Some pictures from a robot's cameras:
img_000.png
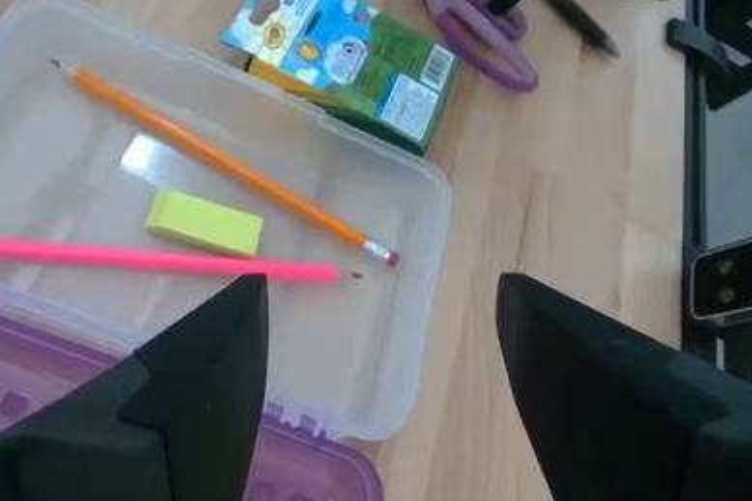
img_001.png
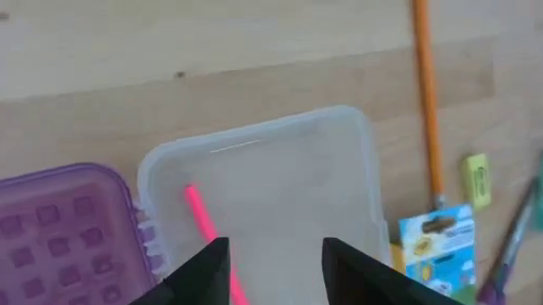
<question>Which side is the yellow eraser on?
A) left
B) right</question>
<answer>B</answer>
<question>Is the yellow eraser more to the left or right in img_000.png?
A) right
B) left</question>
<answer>B</answer>
